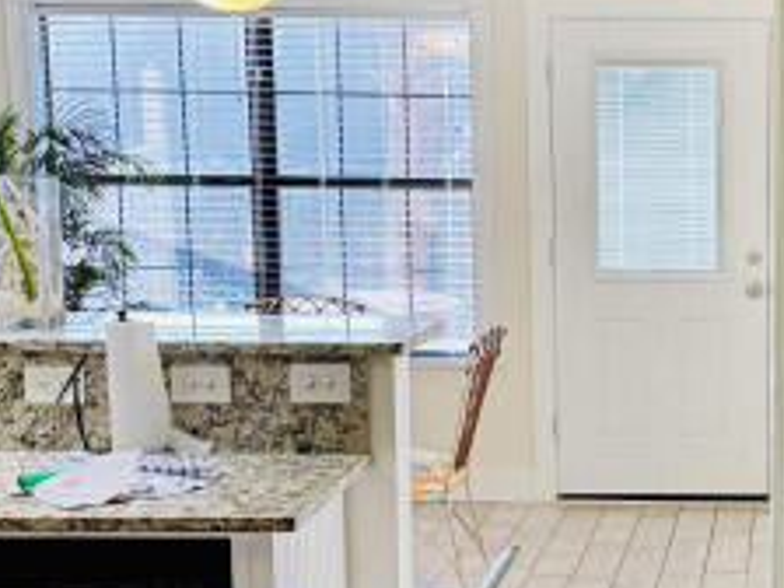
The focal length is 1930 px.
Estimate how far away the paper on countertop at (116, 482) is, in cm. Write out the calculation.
Endpoints: (16, 482), (210, 482)
Physical span ≈ 37.9 cm
Apparent span = 210 - 16 = 194 px
Depth = focal length · physical span / apparent span = 1930 · 37.9 / 194 = 377.0 cm
